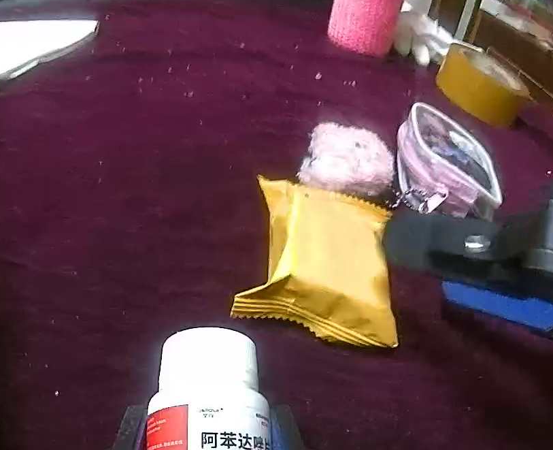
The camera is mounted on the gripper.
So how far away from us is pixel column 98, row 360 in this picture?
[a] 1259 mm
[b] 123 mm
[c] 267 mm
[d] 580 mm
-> b
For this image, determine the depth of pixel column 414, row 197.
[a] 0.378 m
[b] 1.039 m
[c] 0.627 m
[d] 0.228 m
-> d
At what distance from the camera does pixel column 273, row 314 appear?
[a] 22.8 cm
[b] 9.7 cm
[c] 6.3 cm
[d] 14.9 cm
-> d
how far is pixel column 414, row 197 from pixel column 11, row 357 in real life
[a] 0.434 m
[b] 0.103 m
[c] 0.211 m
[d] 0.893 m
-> c
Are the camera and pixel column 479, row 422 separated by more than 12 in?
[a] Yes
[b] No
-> b
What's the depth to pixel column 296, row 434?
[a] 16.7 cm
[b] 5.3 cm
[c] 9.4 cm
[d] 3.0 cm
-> c
